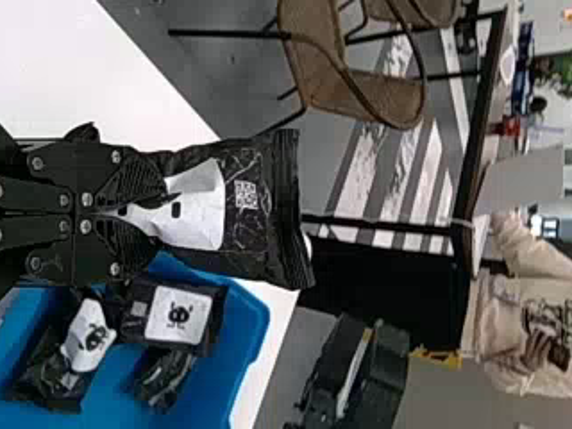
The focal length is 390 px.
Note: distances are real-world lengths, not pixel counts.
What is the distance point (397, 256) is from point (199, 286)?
1445mm

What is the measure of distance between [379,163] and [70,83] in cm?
295.3

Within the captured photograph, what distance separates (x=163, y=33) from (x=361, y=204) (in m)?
1.94

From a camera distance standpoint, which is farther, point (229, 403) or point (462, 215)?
point (462, 215)

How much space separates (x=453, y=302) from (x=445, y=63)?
417.5cm

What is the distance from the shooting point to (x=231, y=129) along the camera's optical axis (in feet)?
5.46

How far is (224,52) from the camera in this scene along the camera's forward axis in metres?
1.60

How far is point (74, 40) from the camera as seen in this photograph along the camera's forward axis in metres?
0.38

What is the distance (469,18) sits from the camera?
181.0 cm

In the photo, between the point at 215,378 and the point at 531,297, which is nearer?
the point at 215,378

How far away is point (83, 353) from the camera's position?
364mm

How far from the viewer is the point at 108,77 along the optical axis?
41.5 centimetres

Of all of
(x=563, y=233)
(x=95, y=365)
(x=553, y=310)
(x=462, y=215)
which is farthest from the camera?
(x=563, y=233)

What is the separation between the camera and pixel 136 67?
1.451 feet

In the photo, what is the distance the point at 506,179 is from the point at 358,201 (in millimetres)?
1586

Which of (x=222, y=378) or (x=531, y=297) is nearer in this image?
(x=222, y=378)

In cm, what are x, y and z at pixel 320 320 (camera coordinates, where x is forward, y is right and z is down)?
(261.3, 23.5, 71.9)

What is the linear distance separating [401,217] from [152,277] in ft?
11.31

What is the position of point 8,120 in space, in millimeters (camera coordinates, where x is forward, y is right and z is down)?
(340, -248, -84)

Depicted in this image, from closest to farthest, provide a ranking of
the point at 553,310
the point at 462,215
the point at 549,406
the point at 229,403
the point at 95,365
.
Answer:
the point at 95,365, the point at 229,403, the point at 462,215, the point at 553,310, the point at 549,406

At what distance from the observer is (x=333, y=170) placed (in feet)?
8.20

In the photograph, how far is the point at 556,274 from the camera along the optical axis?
1.48m

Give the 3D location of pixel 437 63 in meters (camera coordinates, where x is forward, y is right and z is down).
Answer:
(4.476, 1.757, -1.760)
